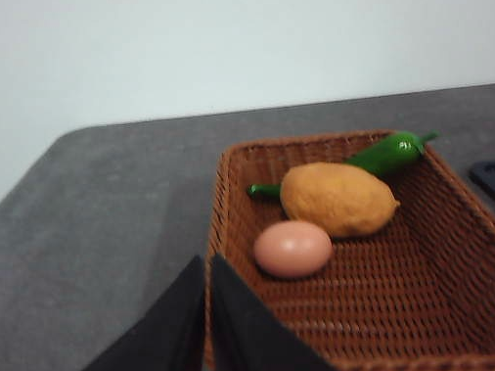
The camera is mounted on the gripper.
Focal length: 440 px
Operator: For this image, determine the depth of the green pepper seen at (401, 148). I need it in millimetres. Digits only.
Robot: 395
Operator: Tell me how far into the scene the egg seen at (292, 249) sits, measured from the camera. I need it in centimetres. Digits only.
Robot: 32.5
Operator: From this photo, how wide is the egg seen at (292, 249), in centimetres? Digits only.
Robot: 4.1
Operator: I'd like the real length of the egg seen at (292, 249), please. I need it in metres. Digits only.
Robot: 0.058
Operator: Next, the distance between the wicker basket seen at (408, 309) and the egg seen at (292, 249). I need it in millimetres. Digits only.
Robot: 86
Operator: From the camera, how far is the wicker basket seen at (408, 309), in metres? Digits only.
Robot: 0.306
